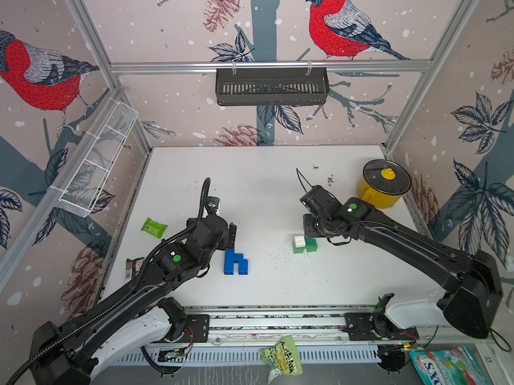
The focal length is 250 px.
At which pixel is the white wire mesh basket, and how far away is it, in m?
(80, 197), 0.731 m
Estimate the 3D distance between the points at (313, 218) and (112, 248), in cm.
77.0
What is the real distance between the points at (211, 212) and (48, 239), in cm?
46.0
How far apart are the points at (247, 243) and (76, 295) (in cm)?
56.3
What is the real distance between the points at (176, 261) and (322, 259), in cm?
55.2
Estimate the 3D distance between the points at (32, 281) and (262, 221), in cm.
68.5
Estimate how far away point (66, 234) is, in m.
0.77
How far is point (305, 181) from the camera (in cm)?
74.0
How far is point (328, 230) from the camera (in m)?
0.63
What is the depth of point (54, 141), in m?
0.73
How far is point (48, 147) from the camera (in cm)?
70.5
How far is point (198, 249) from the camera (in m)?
0.56
